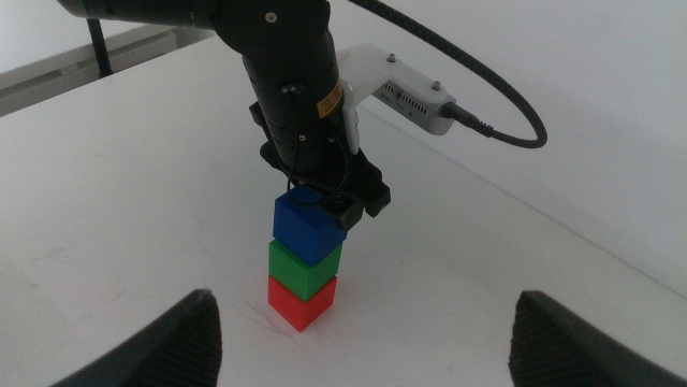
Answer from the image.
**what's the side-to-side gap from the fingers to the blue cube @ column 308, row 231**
3.7 centimetres left

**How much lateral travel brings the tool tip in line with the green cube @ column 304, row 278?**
4.4 centimetres left

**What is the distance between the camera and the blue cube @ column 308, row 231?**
39.9 centimetres

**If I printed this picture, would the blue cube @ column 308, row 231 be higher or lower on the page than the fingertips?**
higher

